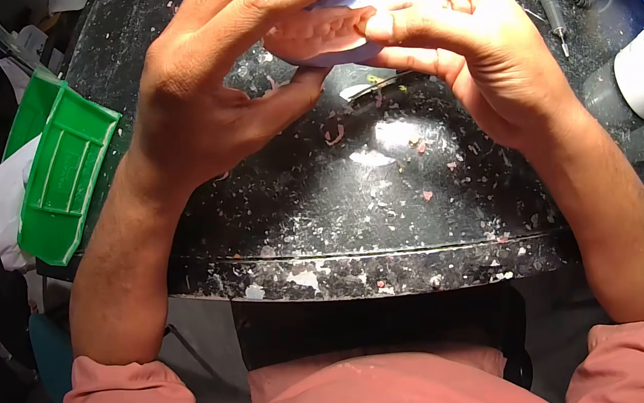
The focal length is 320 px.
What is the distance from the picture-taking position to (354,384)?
0.287 meters

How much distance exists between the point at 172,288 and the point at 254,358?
277 mm

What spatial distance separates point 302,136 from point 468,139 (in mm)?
133

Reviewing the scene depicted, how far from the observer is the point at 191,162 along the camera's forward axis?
6.09 inches

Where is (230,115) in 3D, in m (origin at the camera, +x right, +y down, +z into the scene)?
(-0.044, -0.040, 0.142)

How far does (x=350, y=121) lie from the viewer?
24.2 centimetres

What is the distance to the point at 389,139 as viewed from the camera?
0.236 meters

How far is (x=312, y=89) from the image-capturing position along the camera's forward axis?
160mm

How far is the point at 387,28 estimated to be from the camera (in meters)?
0.135

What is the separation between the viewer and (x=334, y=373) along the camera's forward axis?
0.318m

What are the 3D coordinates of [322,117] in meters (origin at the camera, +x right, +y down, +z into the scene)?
(0.000, -0.066, 0.245)

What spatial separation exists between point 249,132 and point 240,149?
0.046 feet

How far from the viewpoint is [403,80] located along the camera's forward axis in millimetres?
240

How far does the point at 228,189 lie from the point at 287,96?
0.388ft

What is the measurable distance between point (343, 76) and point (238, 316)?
1.384 feet

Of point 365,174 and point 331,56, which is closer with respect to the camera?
point 331,56

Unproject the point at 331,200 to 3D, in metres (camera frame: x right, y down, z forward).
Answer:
(0.007, -0.001, 0.237)

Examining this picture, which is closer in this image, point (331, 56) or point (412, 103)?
point (331, 56)

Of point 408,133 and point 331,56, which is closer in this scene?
point 331,56

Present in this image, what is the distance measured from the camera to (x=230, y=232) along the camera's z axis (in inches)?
9.68

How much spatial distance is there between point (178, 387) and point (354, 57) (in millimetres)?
306
